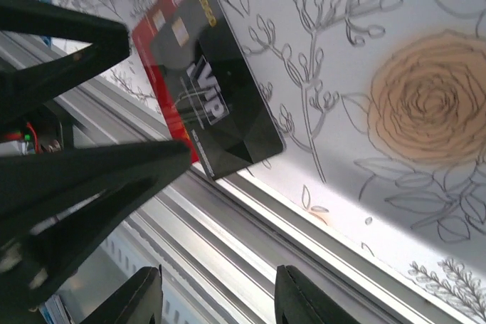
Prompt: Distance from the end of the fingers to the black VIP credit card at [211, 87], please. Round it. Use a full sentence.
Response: The straight-line distance between the gripper tips and the black VIP credit card at [211, 87] is 9 cm.

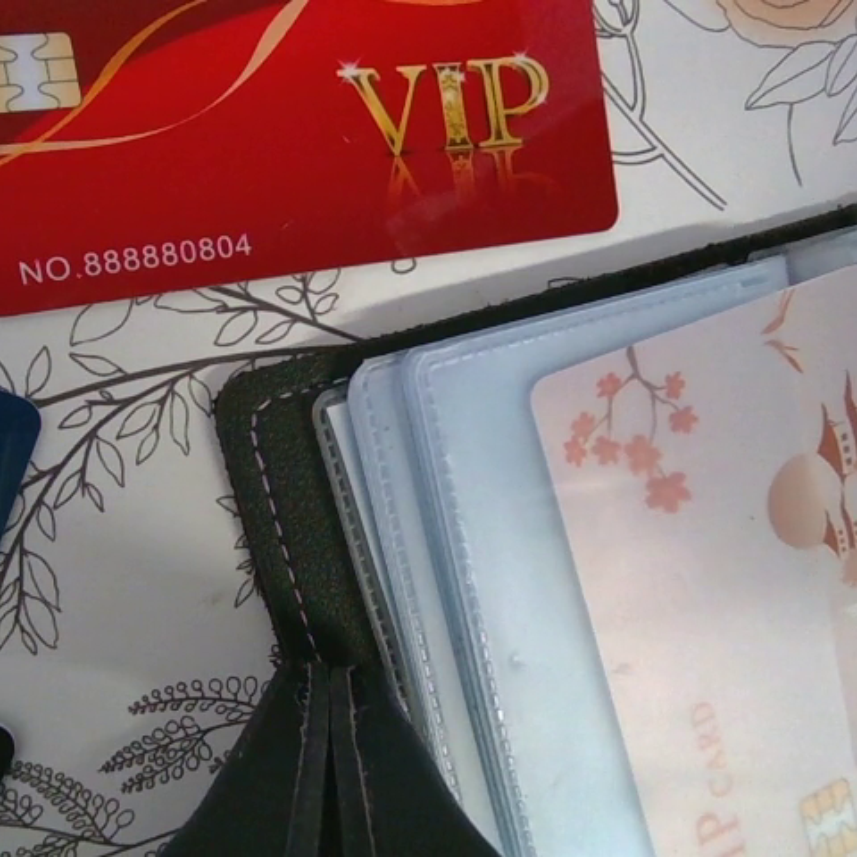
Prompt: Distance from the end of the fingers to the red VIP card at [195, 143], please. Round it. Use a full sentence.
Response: The straight-line distance between the gripper tips and the red VIP card at [195, 143] is 7 cm.

